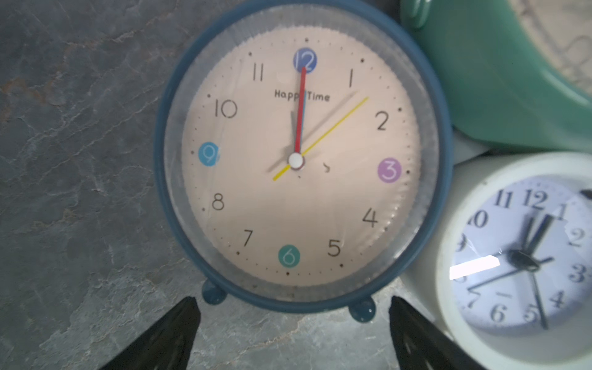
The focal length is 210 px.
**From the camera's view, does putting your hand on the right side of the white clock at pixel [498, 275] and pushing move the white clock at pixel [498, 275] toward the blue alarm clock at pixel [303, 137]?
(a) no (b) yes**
b

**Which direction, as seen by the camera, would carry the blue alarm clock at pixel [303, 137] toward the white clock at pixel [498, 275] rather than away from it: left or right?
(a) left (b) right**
b

